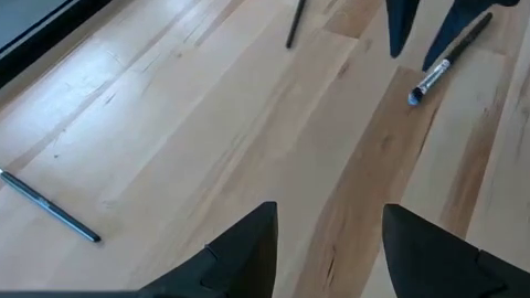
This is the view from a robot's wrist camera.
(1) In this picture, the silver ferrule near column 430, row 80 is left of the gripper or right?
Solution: Right, no doubt.
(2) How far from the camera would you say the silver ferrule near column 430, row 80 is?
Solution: It's roughly 29 centimeters from the lens.
